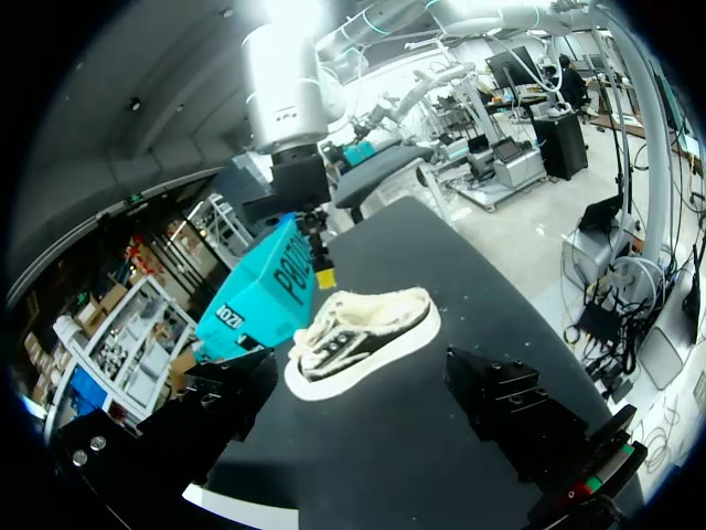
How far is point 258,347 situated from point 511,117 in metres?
4.604

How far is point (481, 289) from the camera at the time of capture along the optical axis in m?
0.314

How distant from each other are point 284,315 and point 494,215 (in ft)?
5.681

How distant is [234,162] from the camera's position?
5.114 ft

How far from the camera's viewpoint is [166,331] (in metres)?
1.730

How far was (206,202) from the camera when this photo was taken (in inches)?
145.61

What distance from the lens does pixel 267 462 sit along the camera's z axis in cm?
26.7

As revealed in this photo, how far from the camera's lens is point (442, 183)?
8.189 ft

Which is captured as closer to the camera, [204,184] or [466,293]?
[466,293]

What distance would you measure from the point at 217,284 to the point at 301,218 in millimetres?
3876

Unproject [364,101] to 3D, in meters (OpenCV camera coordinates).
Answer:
(0.100, -3.628, 3.999)

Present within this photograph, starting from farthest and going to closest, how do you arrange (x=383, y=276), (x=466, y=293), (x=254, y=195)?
(x=254, y=195) → (x=383, y=276) → (x=466, y=293)

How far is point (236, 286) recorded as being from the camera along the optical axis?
73.4 cm

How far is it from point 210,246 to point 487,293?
429.4cm

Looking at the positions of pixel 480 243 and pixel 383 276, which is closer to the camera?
pixel 383 276

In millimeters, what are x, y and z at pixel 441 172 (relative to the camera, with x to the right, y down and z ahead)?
(1107, -1338, 2822)

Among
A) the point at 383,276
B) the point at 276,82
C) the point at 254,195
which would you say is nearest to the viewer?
the point at 276,82

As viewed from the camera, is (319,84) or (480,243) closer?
(319,84)

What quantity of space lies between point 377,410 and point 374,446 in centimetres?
5.2

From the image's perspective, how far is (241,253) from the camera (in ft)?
12.704

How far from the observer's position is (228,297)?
675 millimetres

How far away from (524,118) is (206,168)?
6.209 meters

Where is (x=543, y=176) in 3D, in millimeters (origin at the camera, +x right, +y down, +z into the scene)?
(1608, -839, 1445)
